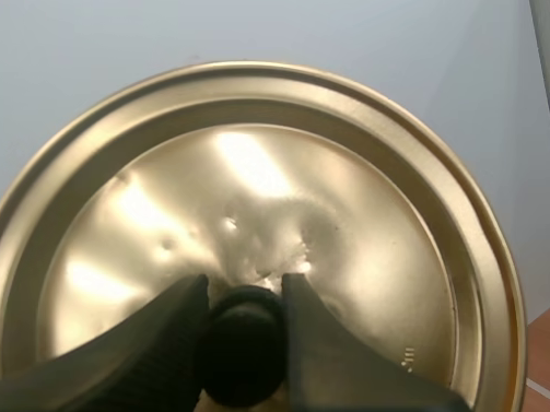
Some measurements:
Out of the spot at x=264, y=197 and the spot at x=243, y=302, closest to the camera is the spot at x=243, y=302.
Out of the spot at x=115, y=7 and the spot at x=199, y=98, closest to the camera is the spot at x=199, y=98.
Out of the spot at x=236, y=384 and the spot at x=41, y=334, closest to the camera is the spot at x=236, y=384.
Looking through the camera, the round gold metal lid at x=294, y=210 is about 5.5 inches away.
